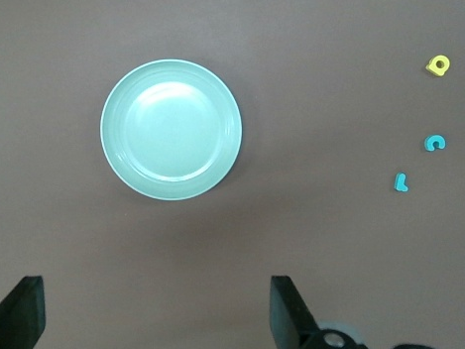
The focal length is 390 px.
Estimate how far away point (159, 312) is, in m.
0.595
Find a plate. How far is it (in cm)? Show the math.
Location: (172, 117)
Edge pixels: (101, 129), (241, 129)
Apparent span = 241 - 101 = 140 px
Actual span: about 19.6 cm
Depth = focal length * actual span / apparent span = 390 * 19.6 / 140 = 54.6 cm
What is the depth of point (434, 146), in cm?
54.1
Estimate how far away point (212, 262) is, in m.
0.579
